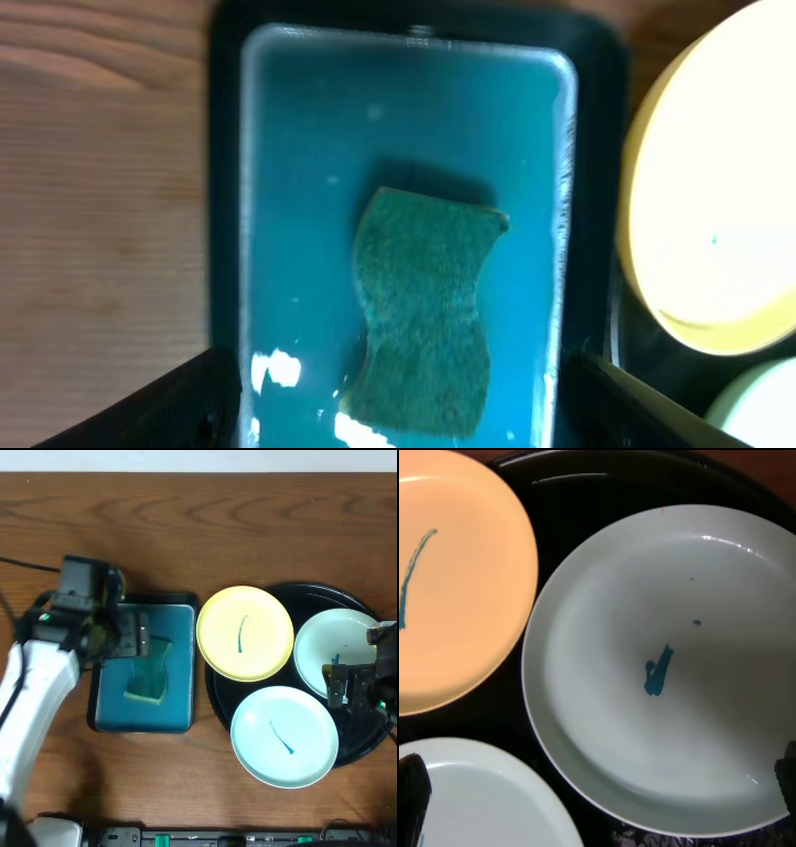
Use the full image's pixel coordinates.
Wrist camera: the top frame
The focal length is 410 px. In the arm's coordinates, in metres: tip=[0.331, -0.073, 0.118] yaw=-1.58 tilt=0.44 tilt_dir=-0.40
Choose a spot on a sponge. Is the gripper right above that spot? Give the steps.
Sponge: pixel (428, 305)
Where the gripper would land: (362, 285)
Offset right in the picture ≈ 0.032 m
Offset up in the picture ≈ -0.010 m
Picture right, in the arm's axes = (cos(yaw), sin(yaw)) = (cos(-1.58), sin(-1.58)) = (-0.009, -1.000)
Picture up, in the arm's axes = (-sin(yaw), cos(yaw)) = (1.000, -0.009)
Move = offset right · picture right + offset up · picture up = 0.032 · (-0.009, -1.000) + (-0.010) · (1.000, -0.009) = (-0.010, -0.032) m
Target = tip + move = (0.331, -0.073) + (-0.010, -0.032) = (0.321, -0.105) m
Length of the move = √((-0.010)² + (-0.032)²) = 0.034 m
Lined up (within 0.02 m)? 0.034 ≥ 0.02, so no
